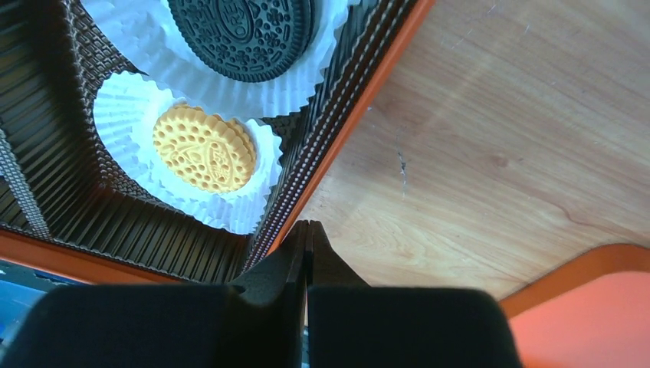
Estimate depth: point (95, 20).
Around 4.6in.
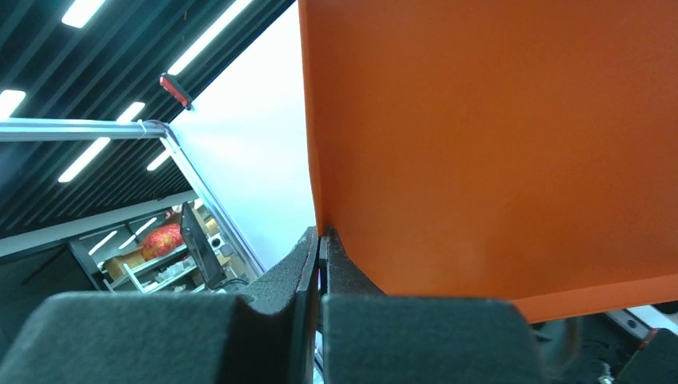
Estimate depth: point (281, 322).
Around 1.8in.
